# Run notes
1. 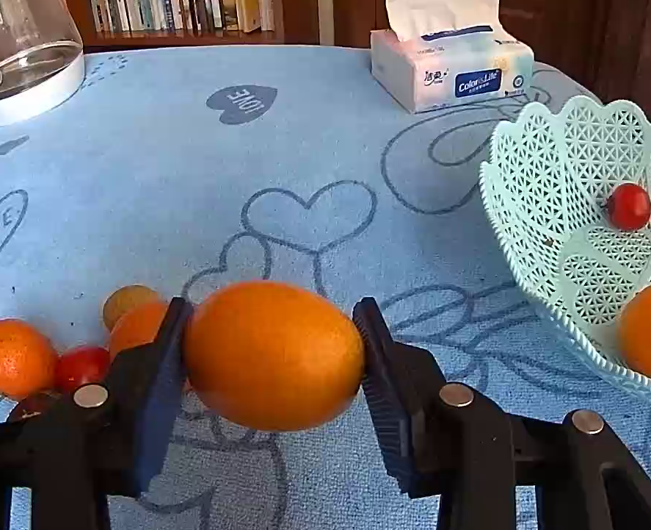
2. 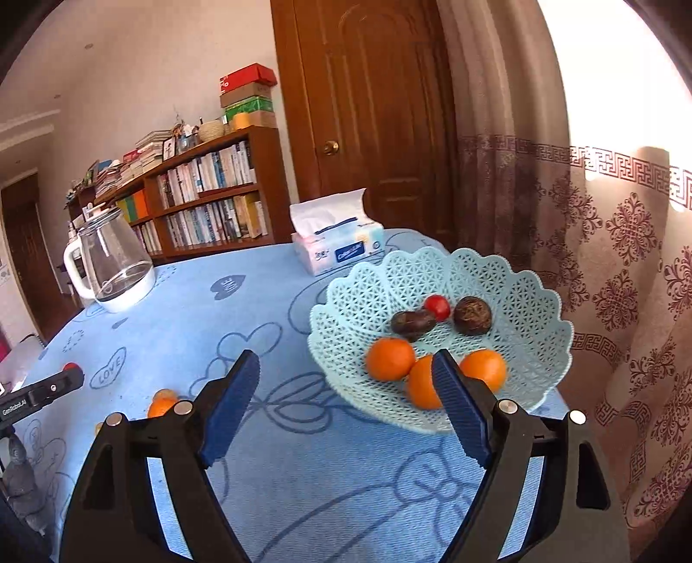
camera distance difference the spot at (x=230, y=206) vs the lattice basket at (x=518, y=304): 982 mm
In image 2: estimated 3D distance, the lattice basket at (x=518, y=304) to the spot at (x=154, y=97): 1981 mm
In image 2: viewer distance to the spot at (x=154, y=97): 1032 mm
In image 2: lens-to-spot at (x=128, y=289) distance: 379 mm
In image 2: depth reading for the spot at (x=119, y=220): 364 mm
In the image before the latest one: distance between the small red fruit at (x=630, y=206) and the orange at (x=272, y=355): 232 mm
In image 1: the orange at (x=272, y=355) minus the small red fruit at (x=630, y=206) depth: -124 mm
